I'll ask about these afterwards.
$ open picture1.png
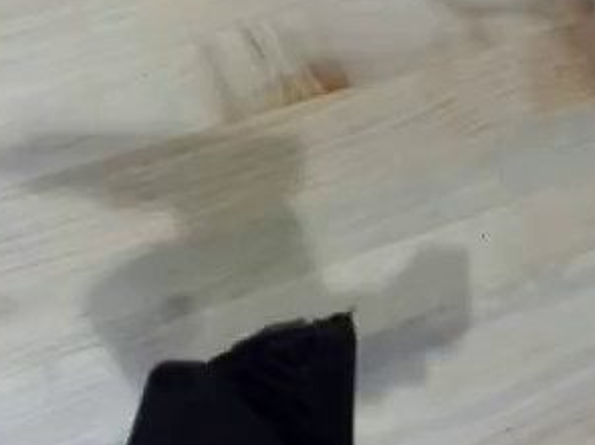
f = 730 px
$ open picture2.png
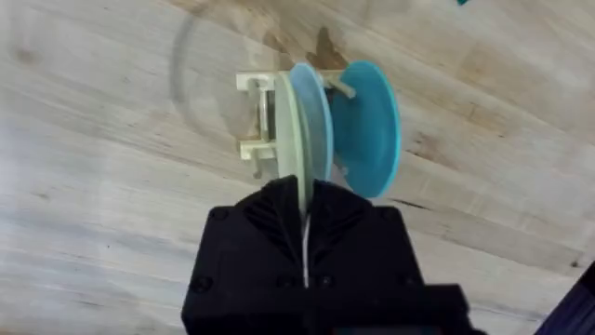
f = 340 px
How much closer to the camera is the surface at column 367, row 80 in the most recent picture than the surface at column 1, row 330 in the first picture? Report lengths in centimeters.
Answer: 12.0cm
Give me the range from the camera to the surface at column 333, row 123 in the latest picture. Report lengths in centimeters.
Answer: 33.1cm
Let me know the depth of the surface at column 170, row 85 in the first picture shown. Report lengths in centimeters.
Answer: 39.9cm
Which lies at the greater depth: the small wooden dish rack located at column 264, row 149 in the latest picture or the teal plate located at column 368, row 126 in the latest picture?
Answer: the small wooden dish rack
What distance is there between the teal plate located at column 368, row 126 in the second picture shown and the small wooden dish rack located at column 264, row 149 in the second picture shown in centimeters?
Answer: 10.9cm
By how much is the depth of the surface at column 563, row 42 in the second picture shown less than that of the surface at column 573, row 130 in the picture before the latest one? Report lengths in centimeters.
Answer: 8.4cm
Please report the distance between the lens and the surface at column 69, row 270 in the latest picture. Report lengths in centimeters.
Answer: 36.3cm
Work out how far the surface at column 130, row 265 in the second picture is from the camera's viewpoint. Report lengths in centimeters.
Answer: 37.4cm
